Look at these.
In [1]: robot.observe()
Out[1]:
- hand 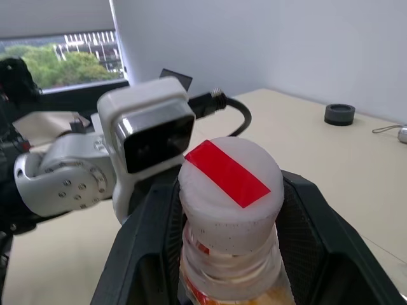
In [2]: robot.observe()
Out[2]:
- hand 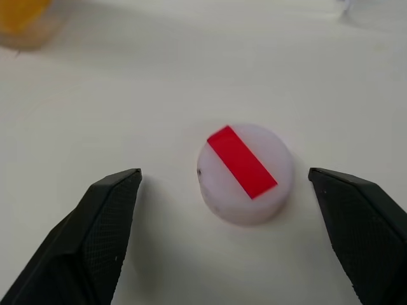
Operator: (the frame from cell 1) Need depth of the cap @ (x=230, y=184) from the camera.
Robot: The depth is 7.7 cm.
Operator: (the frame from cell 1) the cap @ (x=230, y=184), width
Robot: It's about 3.2 cm across.
